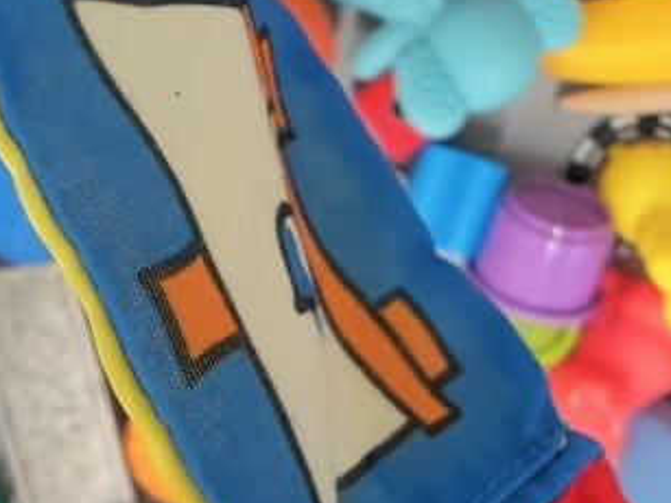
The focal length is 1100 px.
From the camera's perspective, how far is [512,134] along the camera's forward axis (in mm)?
479

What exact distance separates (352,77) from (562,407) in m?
0.16

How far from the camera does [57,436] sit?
1.575 ft

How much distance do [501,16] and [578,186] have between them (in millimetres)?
84

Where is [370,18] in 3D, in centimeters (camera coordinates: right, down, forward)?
(1.4, -9.4, 46.1)

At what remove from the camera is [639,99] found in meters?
0.47

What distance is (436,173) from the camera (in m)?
0.45

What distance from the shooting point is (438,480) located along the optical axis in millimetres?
145

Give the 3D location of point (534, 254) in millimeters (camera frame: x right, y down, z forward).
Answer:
(78, 1, 435)

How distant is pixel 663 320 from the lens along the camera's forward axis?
17.71 inches

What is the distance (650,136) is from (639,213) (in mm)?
45

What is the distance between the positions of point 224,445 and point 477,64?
1.094 ft

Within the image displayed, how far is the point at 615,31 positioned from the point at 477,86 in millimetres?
63

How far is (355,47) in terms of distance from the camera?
1.480 ft

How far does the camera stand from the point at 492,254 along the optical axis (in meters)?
0.45

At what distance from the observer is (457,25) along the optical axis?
421 millimetres

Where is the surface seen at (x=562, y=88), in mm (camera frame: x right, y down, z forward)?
(96, -68, 475)
